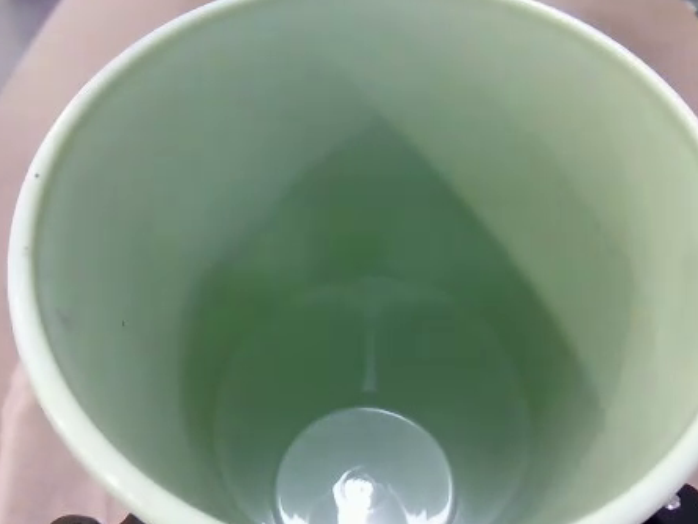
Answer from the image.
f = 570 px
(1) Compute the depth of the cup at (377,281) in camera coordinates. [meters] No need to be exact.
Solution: 0.16
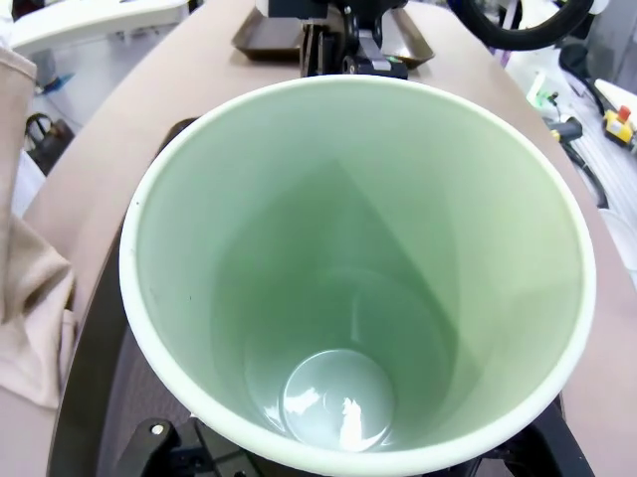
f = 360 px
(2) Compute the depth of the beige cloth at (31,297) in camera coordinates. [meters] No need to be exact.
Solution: 0.21
